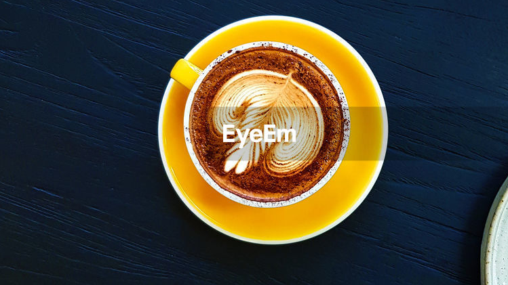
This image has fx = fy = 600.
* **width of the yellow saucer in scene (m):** 0.147
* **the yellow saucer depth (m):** 0.390
